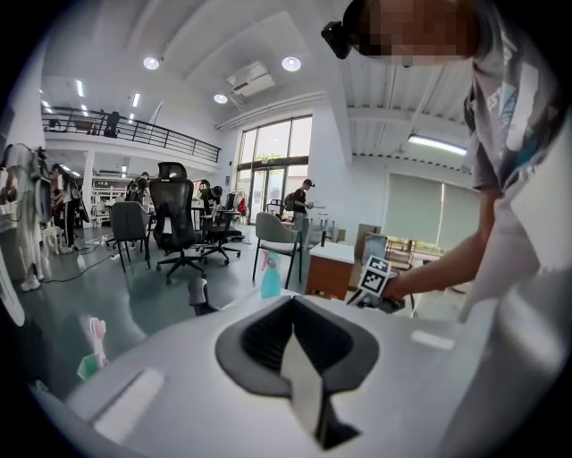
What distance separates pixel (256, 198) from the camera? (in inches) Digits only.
208.7
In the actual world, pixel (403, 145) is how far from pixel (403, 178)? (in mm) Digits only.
1201
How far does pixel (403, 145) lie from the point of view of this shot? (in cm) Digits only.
217.6
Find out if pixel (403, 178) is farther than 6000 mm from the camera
no
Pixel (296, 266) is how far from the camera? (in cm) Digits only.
206.1
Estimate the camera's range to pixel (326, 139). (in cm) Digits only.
366.9
